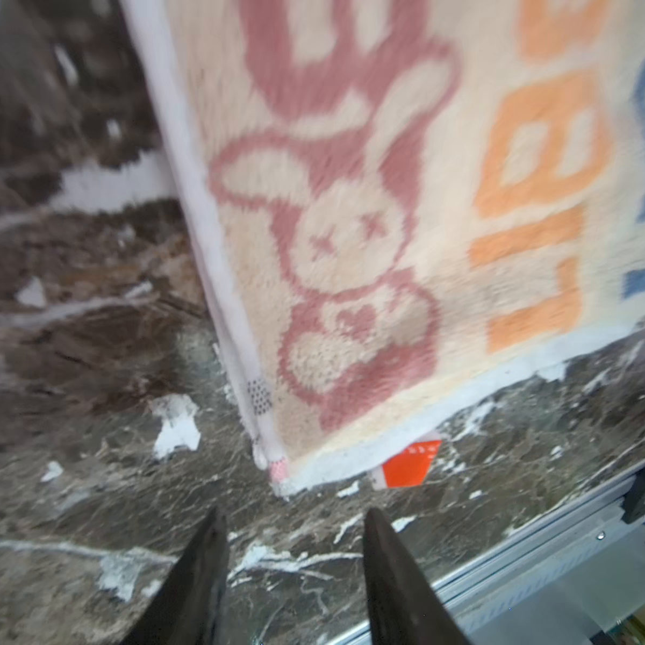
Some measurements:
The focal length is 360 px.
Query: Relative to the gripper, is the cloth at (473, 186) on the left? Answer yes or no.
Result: No
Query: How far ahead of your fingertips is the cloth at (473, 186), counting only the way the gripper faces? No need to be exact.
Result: 0.04 m
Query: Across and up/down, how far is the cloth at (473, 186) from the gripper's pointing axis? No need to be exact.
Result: Right 0.05 m, then up 0.07 m
